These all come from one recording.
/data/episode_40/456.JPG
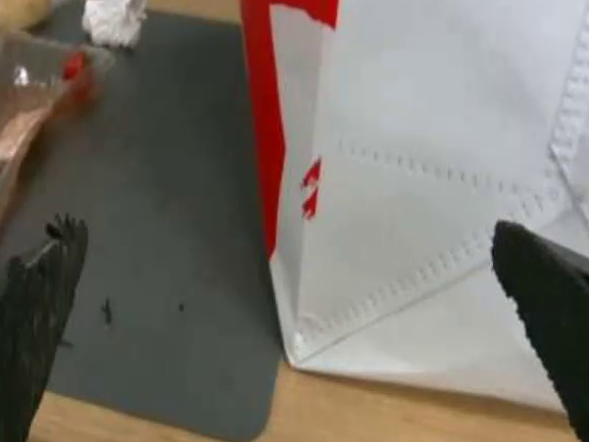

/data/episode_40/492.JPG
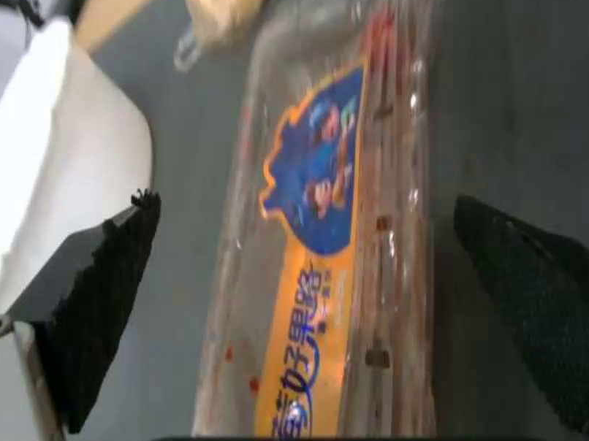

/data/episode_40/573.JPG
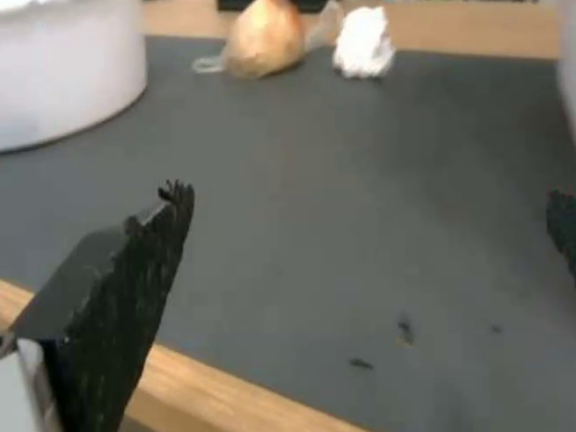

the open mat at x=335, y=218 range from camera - 271 mm.
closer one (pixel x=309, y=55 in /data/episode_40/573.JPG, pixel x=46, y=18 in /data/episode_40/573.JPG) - Pixel x=46, y=18 in /data/episode_40/573.JPG.
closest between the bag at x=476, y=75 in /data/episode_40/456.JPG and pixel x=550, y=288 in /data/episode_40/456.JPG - Pixel x=550, y=288 in /data/episode_40/456.JPG.
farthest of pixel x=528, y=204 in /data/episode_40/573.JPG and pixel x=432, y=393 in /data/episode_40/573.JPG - Pixel x=528, y=204 in /data/episode_40/573.JPG.
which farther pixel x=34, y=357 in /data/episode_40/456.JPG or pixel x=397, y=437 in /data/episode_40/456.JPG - Pixel x=397, y=437 in /data/episode_40/456.JPG.
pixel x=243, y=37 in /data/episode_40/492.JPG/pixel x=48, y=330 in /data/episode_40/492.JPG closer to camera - Pixel x=48, y=330 in /data/episode_40/492.JPG.
